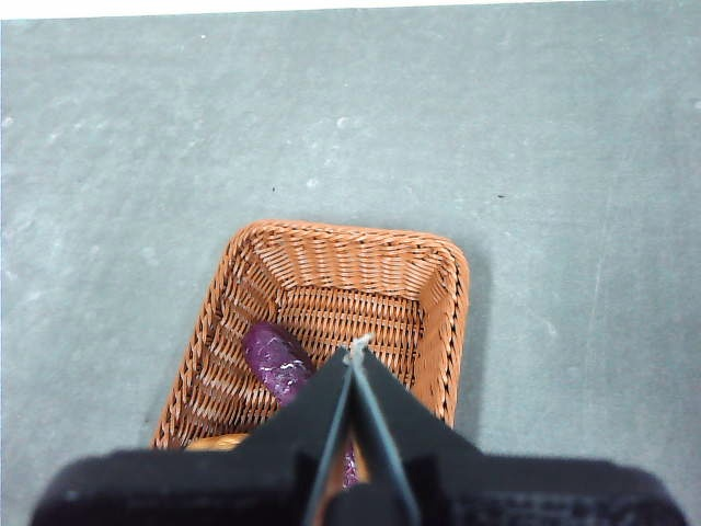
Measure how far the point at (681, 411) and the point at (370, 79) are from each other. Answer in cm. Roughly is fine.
44

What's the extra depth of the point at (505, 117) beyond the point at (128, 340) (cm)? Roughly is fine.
7

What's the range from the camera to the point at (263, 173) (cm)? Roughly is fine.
52

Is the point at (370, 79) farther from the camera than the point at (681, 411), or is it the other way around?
point at (370, 79)

